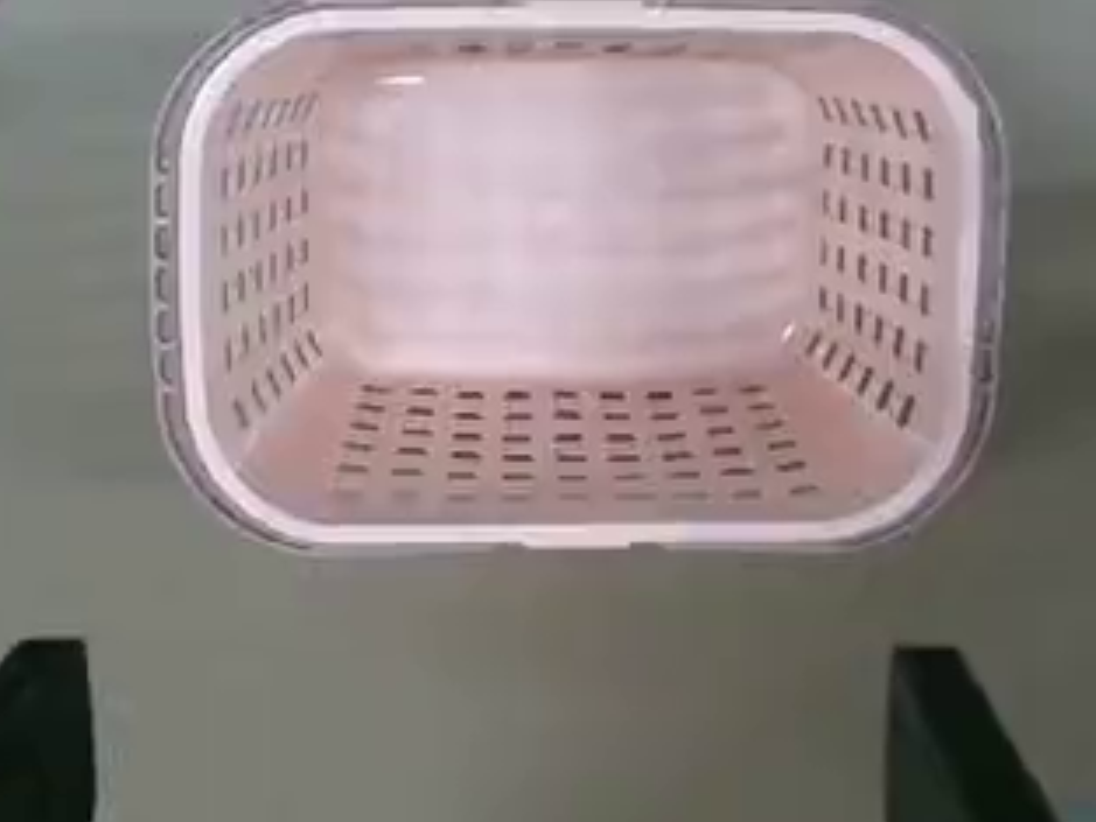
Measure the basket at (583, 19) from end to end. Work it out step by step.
Real size ≈ 29.8 cm
Edge pixels: (155, 272), (999, 272)
Size in pixels = 999 − 155 = 844 px
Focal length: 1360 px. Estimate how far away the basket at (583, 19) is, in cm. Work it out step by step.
Depth = focal length × real size ÷ size in pixels = 1360 × 29.8 ÷ 844 = 48.0 cm
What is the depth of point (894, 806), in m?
0.135
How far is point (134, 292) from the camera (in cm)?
65.0
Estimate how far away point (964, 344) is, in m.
0.490
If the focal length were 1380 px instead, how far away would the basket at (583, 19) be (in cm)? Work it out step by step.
Depth = focal length × real size ÷ size in pixels = 1380 × 29.8 ÷ 844 = 48.7 cm
